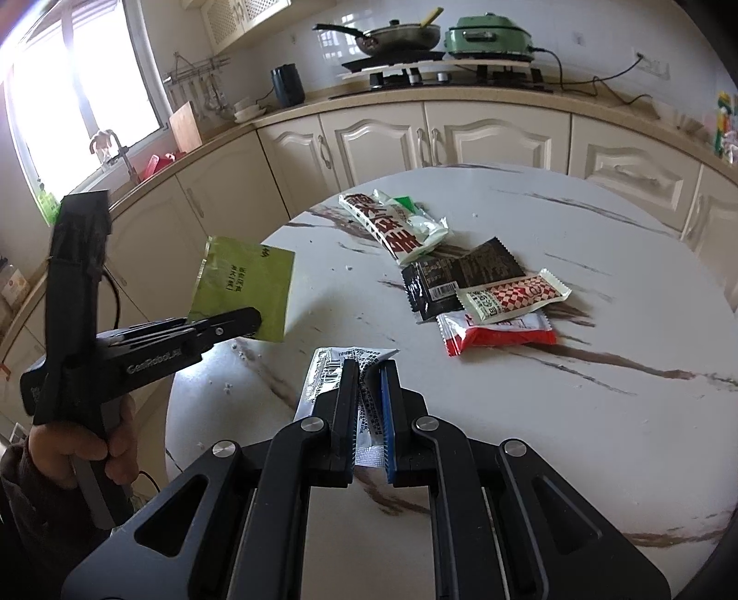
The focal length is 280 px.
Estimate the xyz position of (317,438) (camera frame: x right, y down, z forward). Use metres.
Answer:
(-0.014, 0.039, 0.072)

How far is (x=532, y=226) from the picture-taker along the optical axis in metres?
0.244

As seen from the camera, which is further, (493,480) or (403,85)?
(403,85)

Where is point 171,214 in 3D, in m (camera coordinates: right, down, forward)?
(-0.743, -0.313, 0.873)

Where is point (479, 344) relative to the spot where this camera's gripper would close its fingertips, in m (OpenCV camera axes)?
(0.069, -0.007, 0.036)

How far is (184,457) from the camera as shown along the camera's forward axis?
0.147 metres

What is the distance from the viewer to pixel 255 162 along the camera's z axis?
112.5 centimetres

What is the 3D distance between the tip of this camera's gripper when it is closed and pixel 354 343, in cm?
6.4

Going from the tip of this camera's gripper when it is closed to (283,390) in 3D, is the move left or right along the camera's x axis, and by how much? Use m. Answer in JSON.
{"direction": "left", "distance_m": 0.056}

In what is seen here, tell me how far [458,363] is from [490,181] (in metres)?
0.270

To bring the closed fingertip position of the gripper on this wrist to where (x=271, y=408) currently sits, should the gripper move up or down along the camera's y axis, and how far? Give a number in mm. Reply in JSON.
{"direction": "down", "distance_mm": 36}

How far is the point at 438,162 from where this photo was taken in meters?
0.773

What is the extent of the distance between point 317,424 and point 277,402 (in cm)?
11.0

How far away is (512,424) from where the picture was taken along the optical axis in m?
0.128

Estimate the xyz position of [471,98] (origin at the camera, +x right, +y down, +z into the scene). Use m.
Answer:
(0.269, -0.508, 0.568)

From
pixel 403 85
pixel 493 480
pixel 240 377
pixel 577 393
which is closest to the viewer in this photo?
pixel 493 480

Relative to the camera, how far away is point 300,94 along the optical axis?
113.8cm

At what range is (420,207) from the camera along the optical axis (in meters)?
0.303

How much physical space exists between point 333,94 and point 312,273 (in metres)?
1.339

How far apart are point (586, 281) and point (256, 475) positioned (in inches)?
9.73

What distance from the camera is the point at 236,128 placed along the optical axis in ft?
3.545

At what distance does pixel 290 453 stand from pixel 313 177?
3.953 feet

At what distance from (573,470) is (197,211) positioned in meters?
1.252

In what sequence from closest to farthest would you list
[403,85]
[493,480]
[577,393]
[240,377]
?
1. [493,480]
2. [577,393]
3. [240,377]
4. [403,85]

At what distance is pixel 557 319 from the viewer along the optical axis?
0.166 m

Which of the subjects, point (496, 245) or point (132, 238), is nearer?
point (496, 245)
